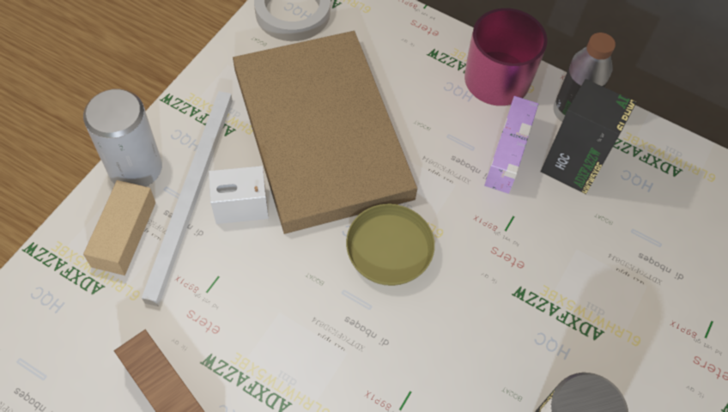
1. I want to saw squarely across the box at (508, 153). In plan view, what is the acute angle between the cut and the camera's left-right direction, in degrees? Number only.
16
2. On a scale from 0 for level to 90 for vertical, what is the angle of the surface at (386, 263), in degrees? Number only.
0
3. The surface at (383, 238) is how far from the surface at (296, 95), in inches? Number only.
8.6
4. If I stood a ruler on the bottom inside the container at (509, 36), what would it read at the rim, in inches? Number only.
3.1
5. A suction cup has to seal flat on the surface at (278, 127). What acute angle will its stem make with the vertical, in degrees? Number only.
0
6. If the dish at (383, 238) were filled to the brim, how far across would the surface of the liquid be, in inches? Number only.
3.9
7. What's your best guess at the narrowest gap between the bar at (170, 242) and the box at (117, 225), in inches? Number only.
1.2
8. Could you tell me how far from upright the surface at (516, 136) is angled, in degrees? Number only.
90
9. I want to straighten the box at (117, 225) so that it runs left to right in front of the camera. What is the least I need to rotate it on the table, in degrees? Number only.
76
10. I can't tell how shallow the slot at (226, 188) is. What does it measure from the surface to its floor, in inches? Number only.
0.5
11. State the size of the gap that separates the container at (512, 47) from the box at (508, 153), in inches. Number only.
0.7
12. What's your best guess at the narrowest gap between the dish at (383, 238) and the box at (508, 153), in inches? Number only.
3.9
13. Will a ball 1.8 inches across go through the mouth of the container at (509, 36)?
yes
